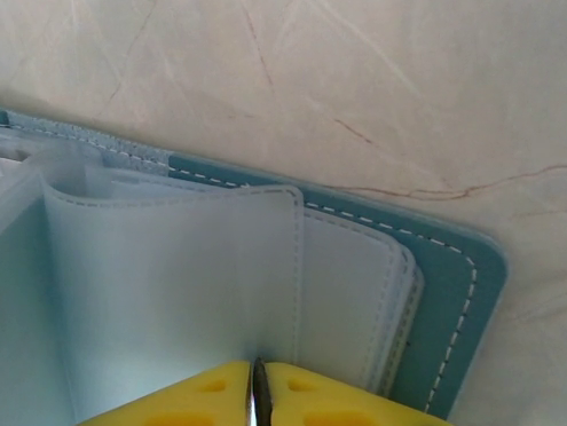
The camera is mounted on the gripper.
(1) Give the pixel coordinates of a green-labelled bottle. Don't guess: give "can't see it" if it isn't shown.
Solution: can't see it
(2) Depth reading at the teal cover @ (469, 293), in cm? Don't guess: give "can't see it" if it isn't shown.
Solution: 6.8 cm
